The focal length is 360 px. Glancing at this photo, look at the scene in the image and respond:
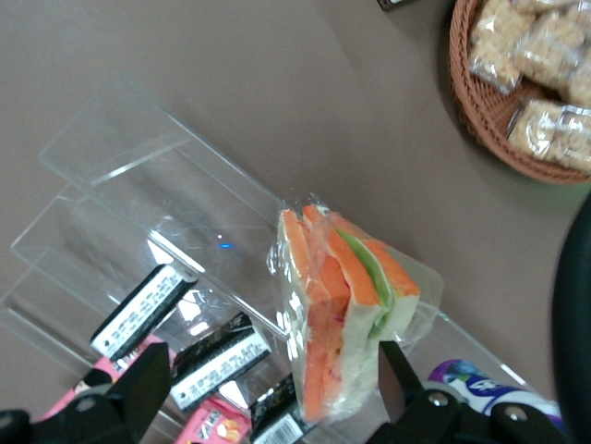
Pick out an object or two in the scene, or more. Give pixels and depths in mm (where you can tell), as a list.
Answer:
- sandwich [343, 314]: 166 mm
- clear stepped stand [148, 199]

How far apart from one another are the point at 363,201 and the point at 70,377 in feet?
1.213

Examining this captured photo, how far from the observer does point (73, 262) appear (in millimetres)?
370

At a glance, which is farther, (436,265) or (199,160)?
(436,265)

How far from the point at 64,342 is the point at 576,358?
1.469 ft

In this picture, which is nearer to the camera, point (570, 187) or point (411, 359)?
point (411, 359)

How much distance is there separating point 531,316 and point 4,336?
0.607 m

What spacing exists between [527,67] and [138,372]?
476 millimetres

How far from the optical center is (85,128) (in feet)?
1.228

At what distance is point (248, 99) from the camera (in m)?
0.404

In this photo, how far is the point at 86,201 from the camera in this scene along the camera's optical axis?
0.373 meters

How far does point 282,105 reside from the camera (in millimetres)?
409

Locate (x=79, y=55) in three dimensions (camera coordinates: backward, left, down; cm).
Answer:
(-37.6, 23.5, -17.9)

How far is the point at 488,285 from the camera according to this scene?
1.463ft

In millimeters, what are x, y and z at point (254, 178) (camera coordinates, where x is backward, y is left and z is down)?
(-403, 51, -49)

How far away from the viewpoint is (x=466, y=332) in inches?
16.95

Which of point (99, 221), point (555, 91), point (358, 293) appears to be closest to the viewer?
point (358, 293)

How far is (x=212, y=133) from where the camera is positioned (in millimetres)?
397
